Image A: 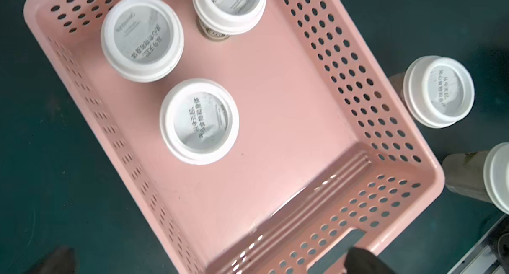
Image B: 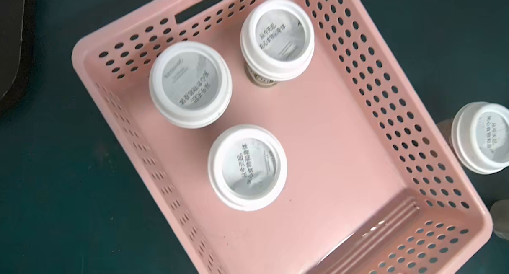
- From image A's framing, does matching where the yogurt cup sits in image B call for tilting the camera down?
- no
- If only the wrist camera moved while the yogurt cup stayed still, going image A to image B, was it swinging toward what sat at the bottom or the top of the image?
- the top
